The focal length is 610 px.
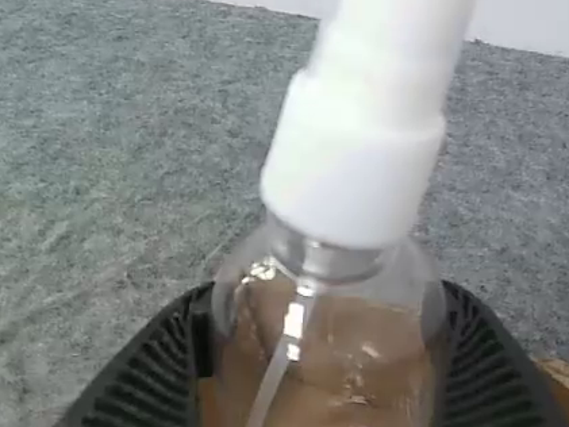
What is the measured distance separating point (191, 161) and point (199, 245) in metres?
0.043

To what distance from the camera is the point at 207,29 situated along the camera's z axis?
0.313m

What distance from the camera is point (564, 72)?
0.904ft

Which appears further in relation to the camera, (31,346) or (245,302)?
(31,346)

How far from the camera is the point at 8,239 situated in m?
0.238

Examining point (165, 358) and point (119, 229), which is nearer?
point (165, 358)

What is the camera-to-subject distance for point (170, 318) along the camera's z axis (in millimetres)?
115

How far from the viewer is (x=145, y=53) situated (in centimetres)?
30.3

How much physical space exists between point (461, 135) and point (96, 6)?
20.7 centimetres

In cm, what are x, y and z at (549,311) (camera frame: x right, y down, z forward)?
(9.0, 3.4, 20.2)

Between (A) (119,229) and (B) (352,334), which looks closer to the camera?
(B) (352,334)

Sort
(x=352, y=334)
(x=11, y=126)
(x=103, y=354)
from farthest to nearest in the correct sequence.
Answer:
(x=11, y=126), (x=103, y=354), (x=352, y=334)

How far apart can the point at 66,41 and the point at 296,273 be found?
9.71 inches

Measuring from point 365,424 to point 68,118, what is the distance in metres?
0.210

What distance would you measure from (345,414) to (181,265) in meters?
0.116

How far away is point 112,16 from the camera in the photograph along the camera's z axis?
12.80 inches

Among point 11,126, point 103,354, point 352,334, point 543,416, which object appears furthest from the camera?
point 11,126

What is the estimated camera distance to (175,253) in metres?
0.226

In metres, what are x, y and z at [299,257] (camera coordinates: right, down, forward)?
(0.003, 0.008, 0.115)

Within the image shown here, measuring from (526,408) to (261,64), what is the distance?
0.758ft

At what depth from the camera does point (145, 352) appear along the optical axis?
0.106 meters

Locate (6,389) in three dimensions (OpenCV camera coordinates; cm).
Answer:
(-8.4, 5.3, 20.1)

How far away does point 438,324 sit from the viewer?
117 mm
